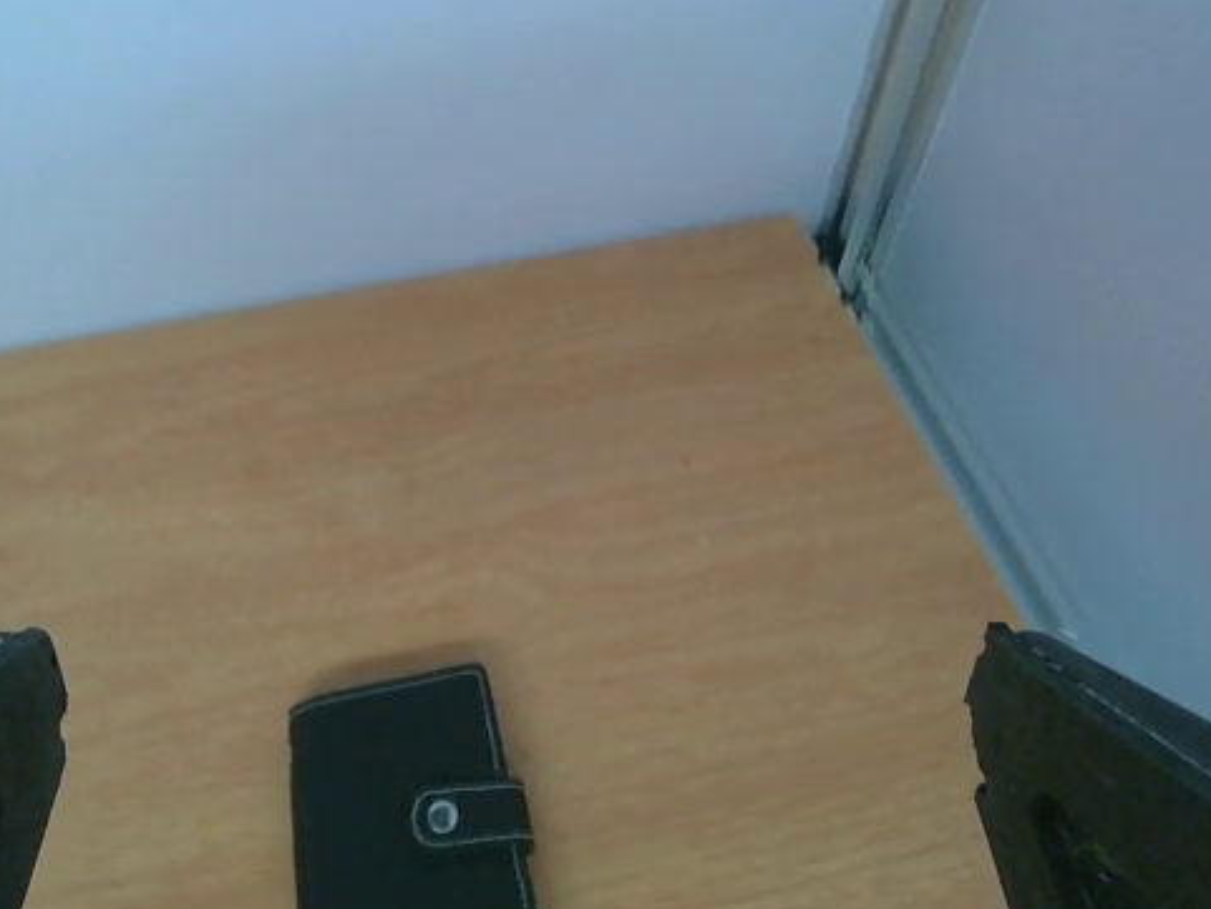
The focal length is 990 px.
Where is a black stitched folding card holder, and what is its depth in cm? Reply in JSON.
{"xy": [409, 804], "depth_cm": 33.2}
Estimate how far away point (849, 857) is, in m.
0.334
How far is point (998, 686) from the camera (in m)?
0.088
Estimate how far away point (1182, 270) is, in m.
0.344
